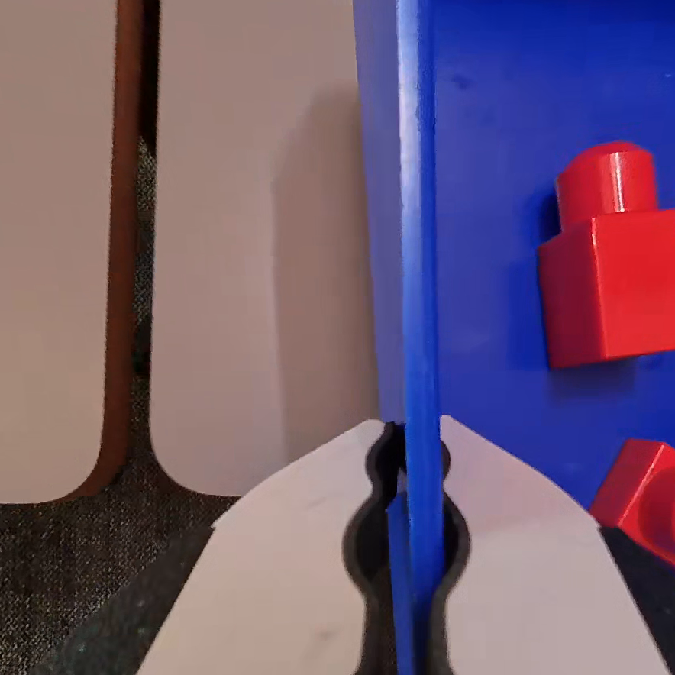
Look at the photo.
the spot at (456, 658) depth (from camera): 2.6 inches
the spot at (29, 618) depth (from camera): 36.1 inches
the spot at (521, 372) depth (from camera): 7.2 inches
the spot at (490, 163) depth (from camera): 7.4 inches
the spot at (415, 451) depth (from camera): 3.8 inches
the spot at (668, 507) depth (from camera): 6.3 inches
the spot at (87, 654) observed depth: 2.8 inches
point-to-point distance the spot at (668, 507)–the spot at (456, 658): 4.9 inches
